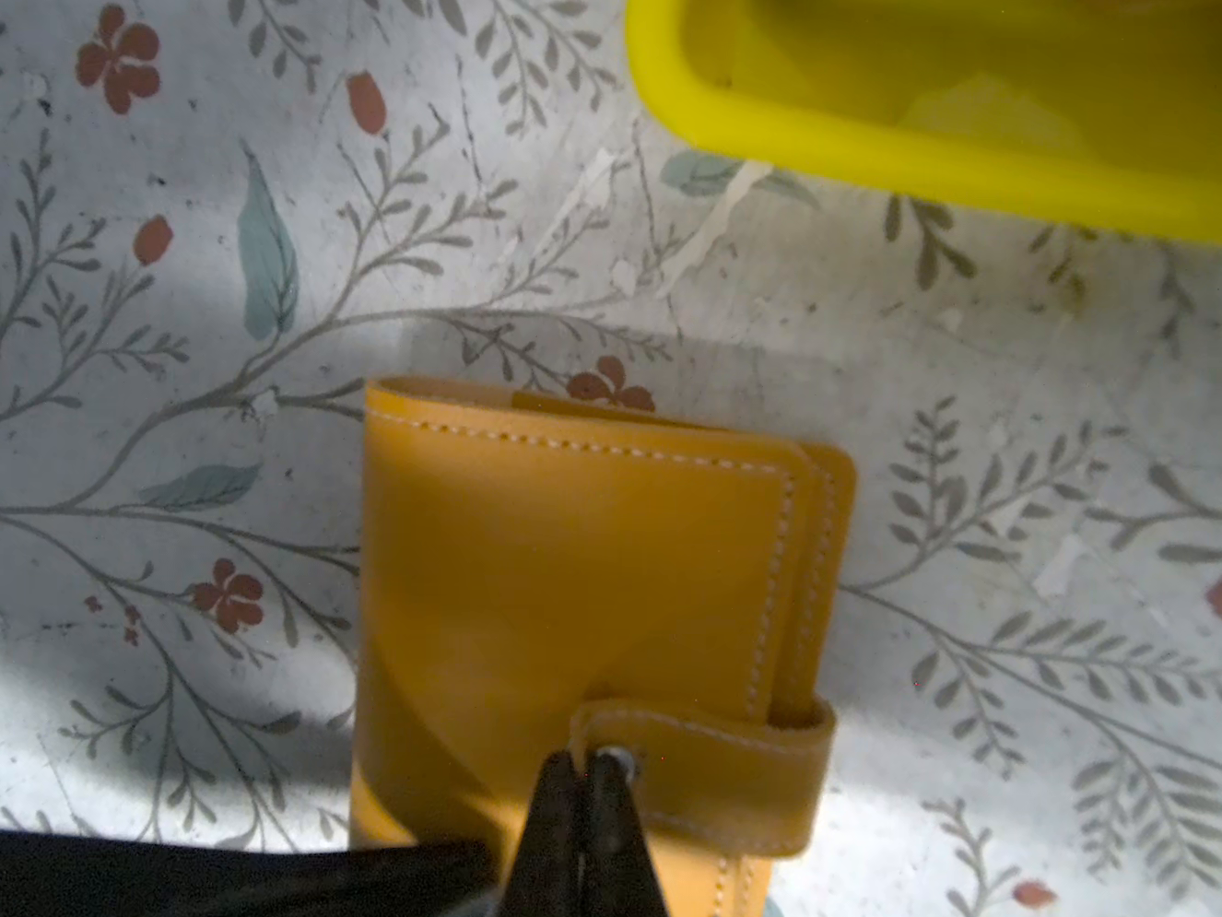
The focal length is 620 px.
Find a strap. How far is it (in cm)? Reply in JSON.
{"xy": [731, 778], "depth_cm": 9.6}
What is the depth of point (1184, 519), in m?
0.095
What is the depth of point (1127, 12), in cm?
8.4
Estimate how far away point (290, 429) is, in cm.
11.8
